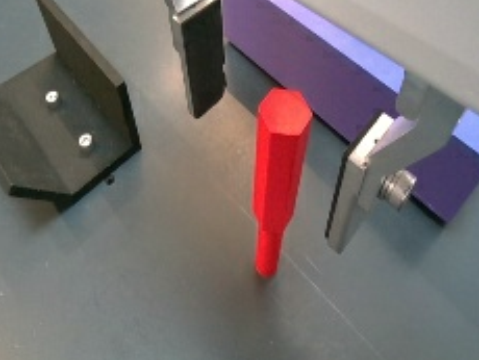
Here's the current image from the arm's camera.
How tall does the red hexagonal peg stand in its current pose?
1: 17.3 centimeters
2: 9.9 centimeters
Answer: 2
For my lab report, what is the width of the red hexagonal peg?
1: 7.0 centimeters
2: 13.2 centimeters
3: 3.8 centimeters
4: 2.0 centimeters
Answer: 4
